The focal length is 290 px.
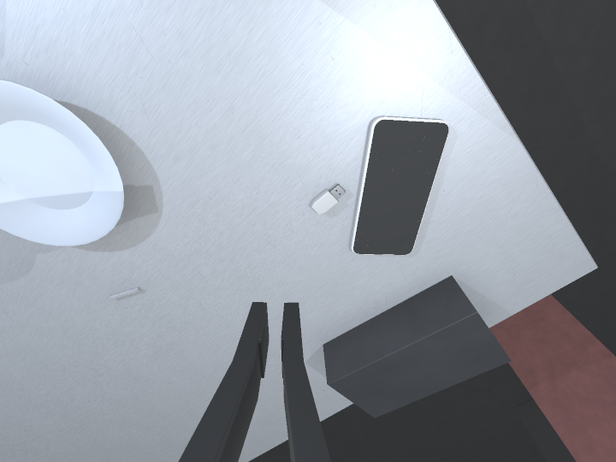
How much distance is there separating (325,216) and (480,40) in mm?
1161

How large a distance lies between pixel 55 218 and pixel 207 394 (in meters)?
0.365

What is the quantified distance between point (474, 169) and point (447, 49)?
12.1 centimetres

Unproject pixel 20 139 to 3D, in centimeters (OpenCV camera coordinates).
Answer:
(-26.0, -8.2, 26.6)

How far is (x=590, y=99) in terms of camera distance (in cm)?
118.9

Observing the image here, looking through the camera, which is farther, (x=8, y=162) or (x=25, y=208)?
(x=25, y=208)

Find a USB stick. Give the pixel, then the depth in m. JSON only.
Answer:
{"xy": [328, 199], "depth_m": 0.307}

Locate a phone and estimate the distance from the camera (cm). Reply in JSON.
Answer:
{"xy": [397, 183], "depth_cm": 30.2}

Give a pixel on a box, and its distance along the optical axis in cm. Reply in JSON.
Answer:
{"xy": [412, 351], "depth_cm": 36.2}

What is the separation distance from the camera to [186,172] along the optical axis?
0.964 ft

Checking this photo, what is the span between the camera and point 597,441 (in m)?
1.216

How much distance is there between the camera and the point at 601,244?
5.223 feet

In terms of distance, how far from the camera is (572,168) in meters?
1.348

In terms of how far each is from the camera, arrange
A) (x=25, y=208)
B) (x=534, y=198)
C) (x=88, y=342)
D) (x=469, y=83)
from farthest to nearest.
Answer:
(x=88, y=342), (x=534, y=198), (x=25, y=208), (x=469, y=83)

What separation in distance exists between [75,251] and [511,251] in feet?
1.707

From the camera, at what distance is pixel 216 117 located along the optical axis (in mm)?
268

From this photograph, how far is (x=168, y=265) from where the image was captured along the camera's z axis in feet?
1.162

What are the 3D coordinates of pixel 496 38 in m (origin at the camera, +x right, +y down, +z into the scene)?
(0.679, -0.692, 1.061)

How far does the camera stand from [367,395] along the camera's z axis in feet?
1.350

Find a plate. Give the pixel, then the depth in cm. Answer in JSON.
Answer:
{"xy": [53, 173], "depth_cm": 28.4}

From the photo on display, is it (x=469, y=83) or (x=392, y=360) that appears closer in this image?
(x=469, y=83)
